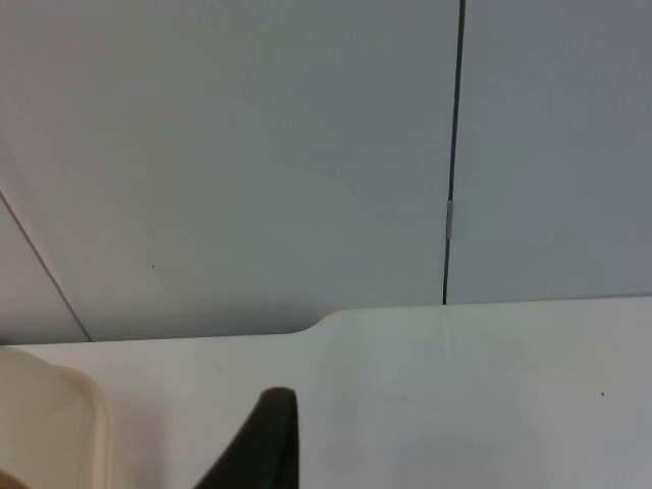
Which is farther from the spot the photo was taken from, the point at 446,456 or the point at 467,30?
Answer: the point at 446,456
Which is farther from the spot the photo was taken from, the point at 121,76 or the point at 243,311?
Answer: the point at 243,311
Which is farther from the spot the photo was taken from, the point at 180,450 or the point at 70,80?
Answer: the point at 180,450
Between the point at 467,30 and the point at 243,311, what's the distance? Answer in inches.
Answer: 15 in
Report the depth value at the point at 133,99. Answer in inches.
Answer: 19 in
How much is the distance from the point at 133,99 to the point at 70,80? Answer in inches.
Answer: 2 in
